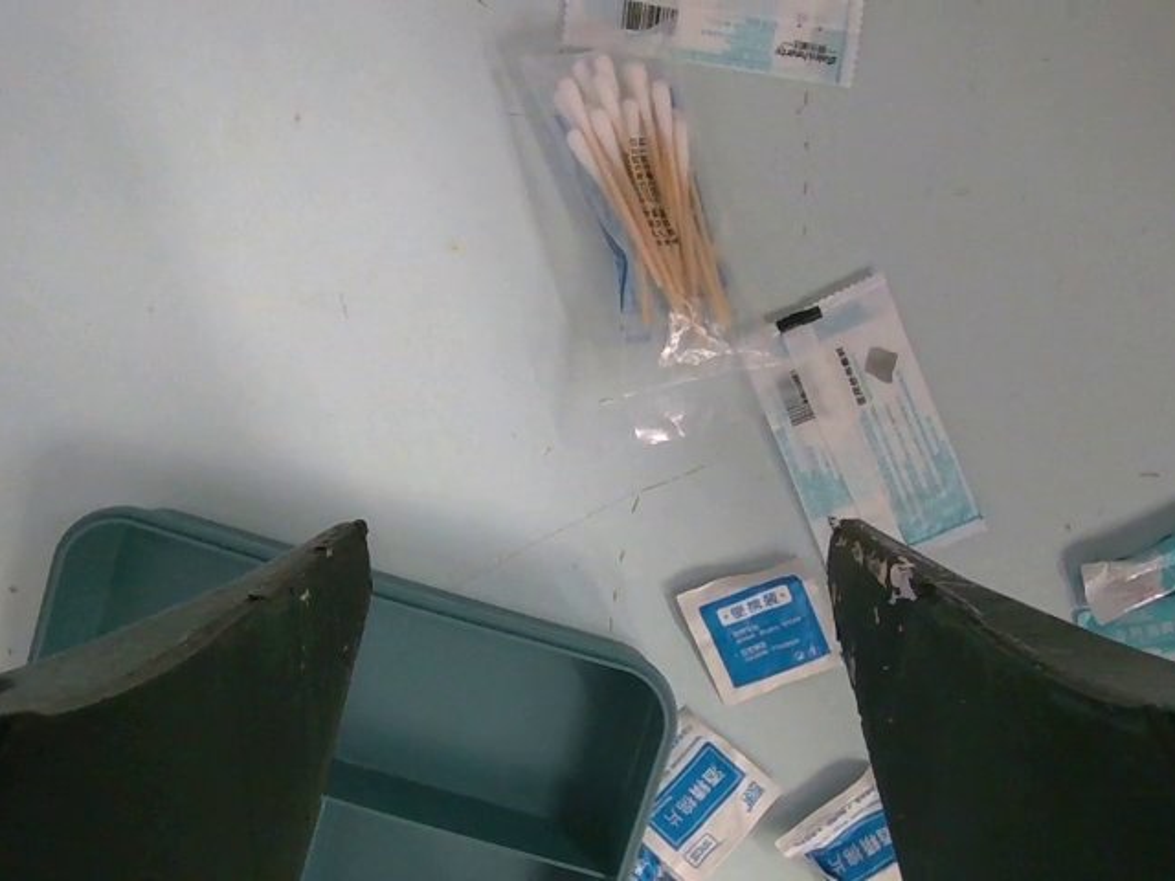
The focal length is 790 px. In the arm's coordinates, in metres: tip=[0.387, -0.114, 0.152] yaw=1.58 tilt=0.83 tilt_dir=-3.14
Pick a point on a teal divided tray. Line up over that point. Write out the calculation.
Teal divided tray: at (509, 711)
Where the gripper would land: (596, 477)
Error right in the image ≈ -0.033 m
Error up in the image ≈ -0.087 m
Image right, in the arm's axes = (cos(yaw), sin(yaw)) = (cos(1.58), sin(1.58)) = (-0.009, 1.000)
Image up, in the arm's axes = (-sin(yaw), cos(yaw)) = (-1.000, -0.009)
Move = error right × image right + error up × image up = -0.033 × (-0.009, 1.000) + (-0.087) × (-1.000, -0.009) = (0.087, -0.032) m
New position = tip + move = (0.387, -0.114) + (0.087, -0.032) = (0.474, -0.146) m
Distance to move = √(0.087² + (-0.032)²) = 0.093 m
Lined up to begin with (within 0.02 m)? 0.093 ≥ 0.02, so no
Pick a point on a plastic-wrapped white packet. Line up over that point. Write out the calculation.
Plastic-wrapped white packet: at (757, 615)
Where the gripper would land: (596, 477)
Error right in the image ≈ 0.059 m
Error up in the image ≈ -0.052 m
Image right, in the arm's axes = (cos(yaw), sin(yaw)) = (cos(1.58), sin(1.58)) = (-0.009, 1.000)
Image up, in the arm's axes = (-sin(yaw), cos(yaw)) = (-1.000, -0.009)
Move = error right × image right + error up × image up = 0.059 × (-0.009, 1.000) + (-0.052) × (-1.000, -0.009) = (0.051, 0.059) m
New position = tip + move = (0.387, -0.114) + (0.051, 0.059) = (0.438, -0.055) m
Distance to move = √(0.051² + 0.059²) = 0.078 m
Lined up to begin with (within 0.02 m)? 0.078 ≥ 0.02, so no
